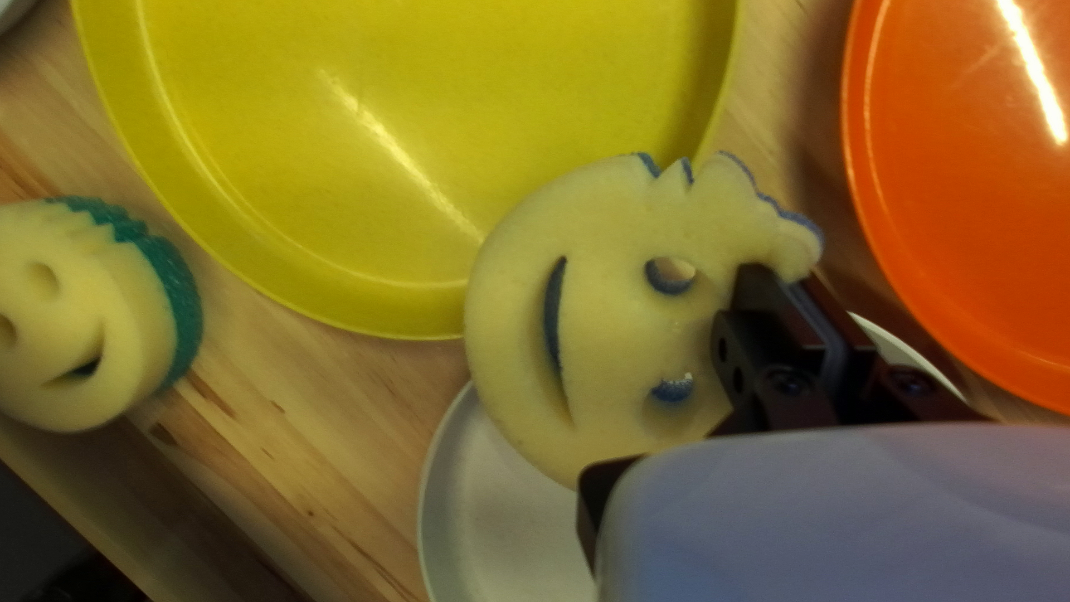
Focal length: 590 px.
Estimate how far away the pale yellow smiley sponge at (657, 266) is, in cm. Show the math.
Physical size ~ 10.1 cm
Opposite edges: (508, 440), (744, 166)
Size in pixels = sqrt((744 - 508)**2 + (440 - 166)**2) = 362 px
Distance = focal length * physical size / size in pixels = 590 * 10.1 / 362 = 16.5 cm
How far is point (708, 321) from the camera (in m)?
0.16
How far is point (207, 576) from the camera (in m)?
0.33
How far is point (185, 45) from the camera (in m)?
0.25
